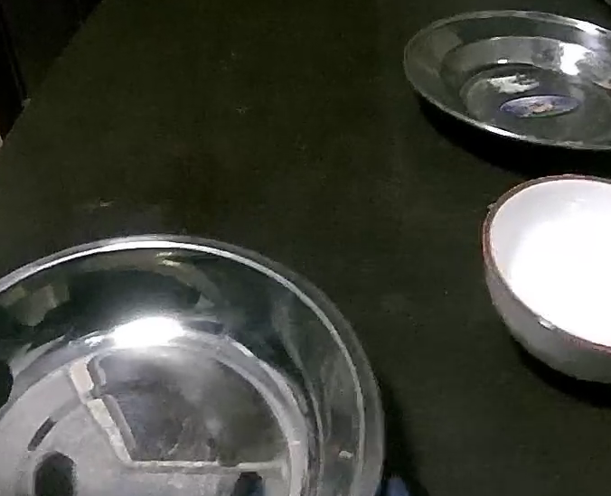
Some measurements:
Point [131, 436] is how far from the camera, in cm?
20.3 centimeters
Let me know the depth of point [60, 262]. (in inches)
8.5 inches
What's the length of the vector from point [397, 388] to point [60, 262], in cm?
12.3 centimeters
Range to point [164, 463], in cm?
19.6 centimeters
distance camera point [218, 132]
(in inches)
14.0 inches
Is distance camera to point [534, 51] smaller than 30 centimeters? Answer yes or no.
no
